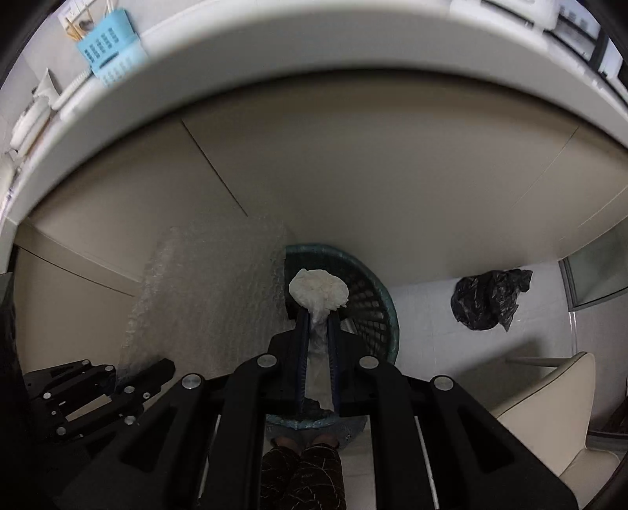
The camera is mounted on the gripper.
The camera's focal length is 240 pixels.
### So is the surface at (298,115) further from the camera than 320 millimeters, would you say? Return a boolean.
False

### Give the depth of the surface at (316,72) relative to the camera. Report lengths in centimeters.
11.6 centimeters.

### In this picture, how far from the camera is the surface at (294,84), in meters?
0.126 meters.

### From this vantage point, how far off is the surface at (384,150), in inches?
7.5 inches.

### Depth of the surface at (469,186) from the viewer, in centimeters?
23.8 centimeters.

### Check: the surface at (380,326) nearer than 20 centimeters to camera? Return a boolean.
False

